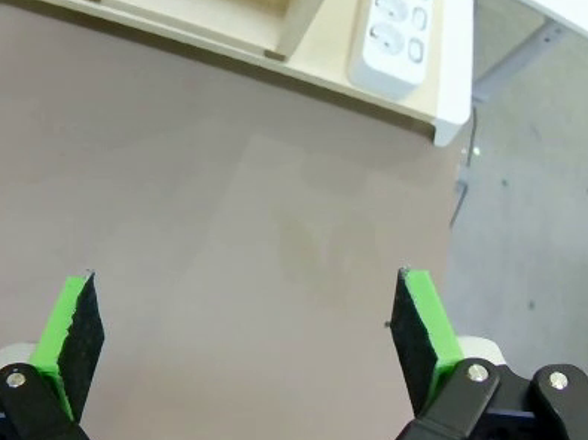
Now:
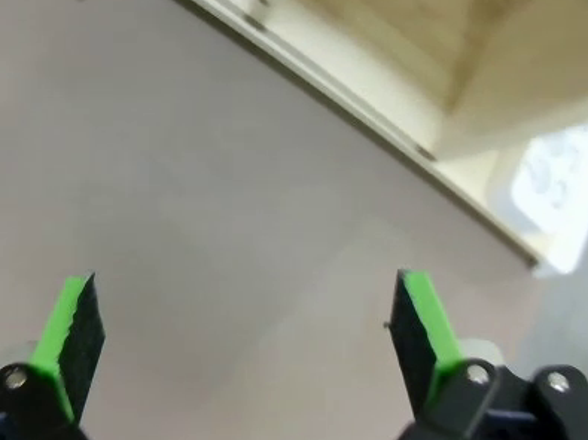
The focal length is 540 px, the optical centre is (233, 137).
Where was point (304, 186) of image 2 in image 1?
[182, 126]
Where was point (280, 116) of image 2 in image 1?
[143, 74]
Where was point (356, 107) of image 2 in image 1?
[200, 38]
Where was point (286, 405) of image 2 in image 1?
[236, 333]
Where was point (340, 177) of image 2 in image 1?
[213, 110]
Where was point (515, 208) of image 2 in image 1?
[380, 73]
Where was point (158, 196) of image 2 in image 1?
[54, 171]
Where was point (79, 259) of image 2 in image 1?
[0, 247]
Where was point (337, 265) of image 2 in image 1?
[236, 186]
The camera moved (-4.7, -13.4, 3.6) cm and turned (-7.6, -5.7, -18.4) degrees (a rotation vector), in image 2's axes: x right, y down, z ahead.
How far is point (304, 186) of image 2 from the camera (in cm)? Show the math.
Match in image 1: (182, 126)
Lens distortion: small
Without the rotation = (182, 126) rotated by (7.6, 5.7, 18.4) degrees = (252, 48)
Shift in y = 48 − 186 = -138 px
Pixels from centre = 48 − 137 = -89 px
Depth = (focal length × move down − pixels from centre × move ahead) ÷ shift = (540 × (-13.4) − (-89) × 3.6) ÷ (-138) = (-7236 − (-320.4)) ÷ (-138) = -6915.6 ÷ (-138) = 50.1 cm
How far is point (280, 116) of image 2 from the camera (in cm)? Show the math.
Match in image 1: (143, 74)
Lens distortion: small
Without the rotation = (143, 74) rotated by (7.6, 5.7, 18.4) degrees = (231, -15)
Shift in y = -15 − 116 = -131 px
Pixels from centre = -15 − 137 = -152 px
Depth = (focal length × move down − pixels from centre × move ahead) ÷ shift = (540 × (-13.4) − (-152) × 3.6) ÷ (-131) = (-7236 − (-547.2)) ÷ (-131) = -6688.8 ÷ (-131) = 51.1 cm
